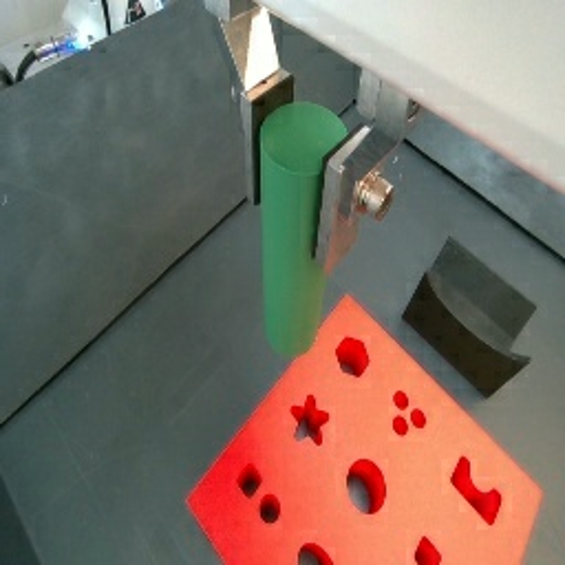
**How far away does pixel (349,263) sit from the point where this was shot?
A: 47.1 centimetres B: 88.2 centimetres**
A: 47.1 centimetres

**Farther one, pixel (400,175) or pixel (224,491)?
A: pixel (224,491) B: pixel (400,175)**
B: pixel (400,175)

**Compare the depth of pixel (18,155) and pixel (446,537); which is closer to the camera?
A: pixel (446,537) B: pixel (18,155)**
A: pixel (446,537)

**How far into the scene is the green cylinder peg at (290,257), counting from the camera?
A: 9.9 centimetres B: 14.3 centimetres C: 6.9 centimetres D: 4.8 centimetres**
B: 14.3 centimetres

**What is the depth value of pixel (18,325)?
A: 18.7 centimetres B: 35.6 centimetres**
B: 35.6 centimetres

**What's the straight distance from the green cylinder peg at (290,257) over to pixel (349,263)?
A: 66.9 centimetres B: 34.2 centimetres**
B: 34.2 centimetres

